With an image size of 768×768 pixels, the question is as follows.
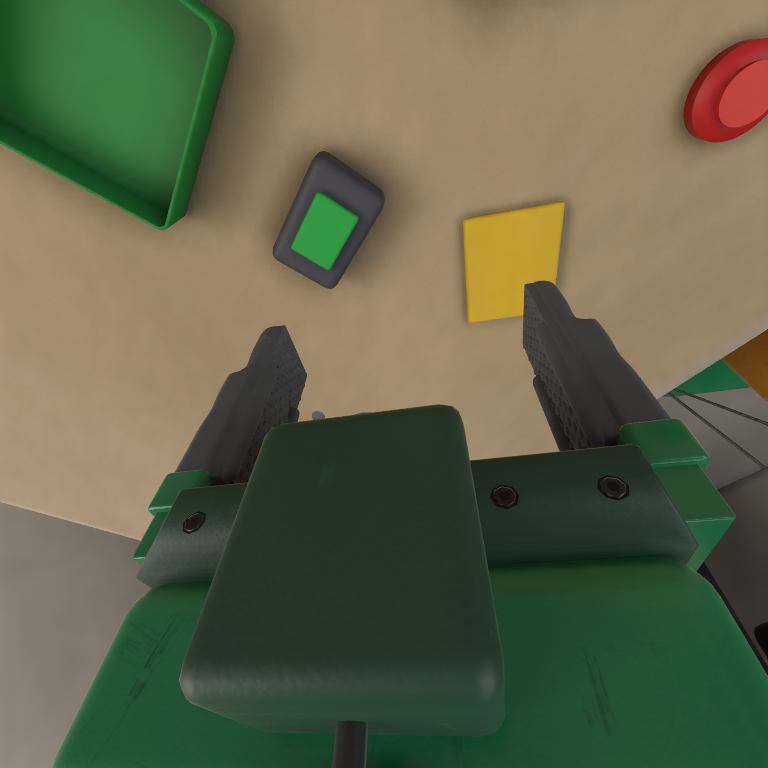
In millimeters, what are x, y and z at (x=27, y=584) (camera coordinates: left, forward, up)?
(1409, 1487, -792)

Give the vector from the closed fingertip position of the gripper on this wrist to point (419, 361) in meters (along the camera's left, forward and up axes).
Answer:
(-0.030, 0.252, 0.004)

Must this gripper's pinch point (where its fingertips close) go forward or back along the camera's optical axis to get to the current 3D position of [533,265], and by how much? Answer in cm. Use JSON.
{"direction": "forward", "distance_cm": 17.2}

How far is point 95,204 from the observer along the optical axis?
0.313m

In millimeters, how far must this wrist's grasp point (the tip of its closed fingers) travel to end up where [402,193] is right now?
195

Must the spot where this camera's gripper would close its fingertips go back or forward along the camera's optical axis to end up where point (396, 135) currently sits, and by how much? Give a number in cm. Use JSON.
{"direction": "forward", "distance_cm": 11.9}

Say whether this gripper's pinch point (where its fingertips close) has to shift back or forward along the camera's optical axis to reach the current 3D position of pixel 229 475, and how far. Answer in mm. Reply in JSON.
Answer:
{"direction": "back", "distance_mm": 56}

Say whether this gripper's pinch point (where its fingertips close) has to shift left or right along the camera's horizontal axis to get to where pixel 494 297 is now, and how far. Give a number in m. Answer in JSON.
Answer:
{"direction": "right", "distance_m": 0.094}

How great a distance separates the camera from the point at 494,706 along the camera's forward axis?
3.4 cm

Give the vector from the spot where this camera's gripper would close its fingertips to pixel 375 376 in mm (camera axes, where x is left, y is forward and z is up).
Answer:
(18, 268, -12)

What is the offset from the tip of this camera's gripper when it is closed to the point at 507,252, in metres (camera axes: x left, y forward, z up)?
(-0.097, 0.165, 0.092)

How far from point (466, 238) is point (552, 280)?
0.089 m

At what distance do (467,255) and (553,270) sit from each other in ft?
0.256

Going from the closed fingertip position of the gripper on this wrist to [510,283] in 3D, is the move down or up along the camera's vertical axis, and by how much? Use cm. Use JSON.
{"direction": "up", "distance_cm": 7.0}

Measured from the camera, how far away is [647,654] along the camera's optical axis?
46 millimetres

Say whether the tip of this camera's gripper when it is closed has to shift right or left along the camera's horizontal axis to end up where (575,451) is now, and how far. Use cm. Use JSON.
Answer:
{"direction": "right", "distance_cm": 2.7}

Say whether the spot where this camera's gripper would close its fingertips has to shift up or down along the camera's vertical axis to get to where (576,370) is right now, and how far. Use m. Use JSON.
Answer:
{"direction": "down", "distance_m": 0.017}

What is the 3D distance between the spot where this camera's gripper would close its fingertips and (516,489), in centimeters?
9.9

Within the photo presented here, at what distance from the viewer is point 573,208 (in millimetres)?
304

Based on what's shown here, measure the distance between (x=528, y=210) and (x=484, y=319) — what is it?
0.101m
